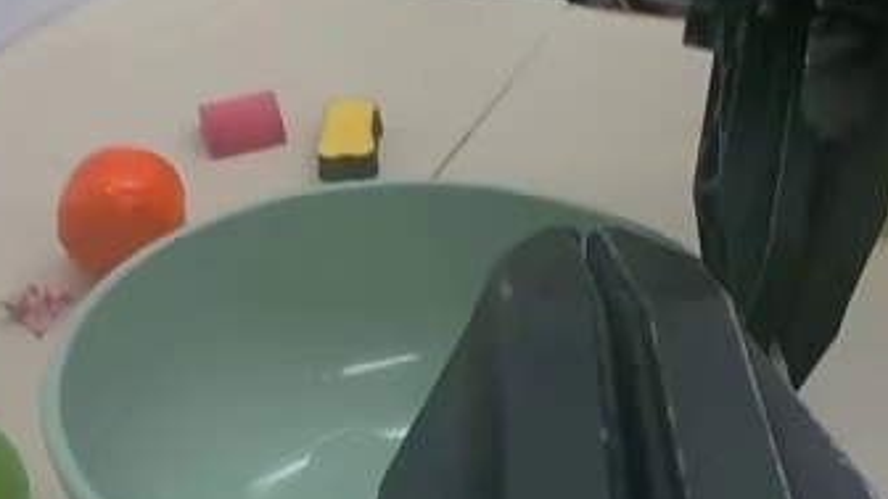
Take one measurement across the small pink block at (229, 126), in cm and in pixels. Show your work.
Real span ≈ 5.0 cm
Edge pixels: (201, 134), (281, 114)
Span in the image = √((281 - 201)² + (134 - 114)²) = 82 px
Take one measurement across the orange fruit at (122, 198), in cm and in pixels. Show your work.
Real span ≈ 6.5 cm
Edge pixels: (58, 239), (172, 167)
Span in the image = √((172 - 58)² + (239 - 167)²) = 135 px
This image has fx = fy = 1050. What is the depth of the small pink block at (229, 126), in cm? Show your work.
Distance = focal length · real span / span in the image = 1050 · 5.0 / 82 = 64.0 cm
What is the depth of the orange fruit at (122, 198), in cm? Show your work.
Distance = focal length · real span / span in the image = 1050 · 6.5 / 135 = 50.6 cm
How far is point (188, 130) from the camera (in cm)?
69.5
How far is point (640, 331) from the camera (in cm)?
7.1
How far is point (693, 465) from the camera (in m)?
0.062
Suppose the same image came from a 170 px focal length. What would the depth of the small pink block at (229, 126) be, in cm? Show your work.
Distance = focal length · real span / span in the image = 170 · 5.0 / 82 = 10.4 cm
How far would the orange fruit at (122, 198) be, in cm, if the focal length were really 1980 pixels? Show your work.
Distance = focal length · real span / span in the image = 1980 · 6.5 / 135 = 95.3 cm
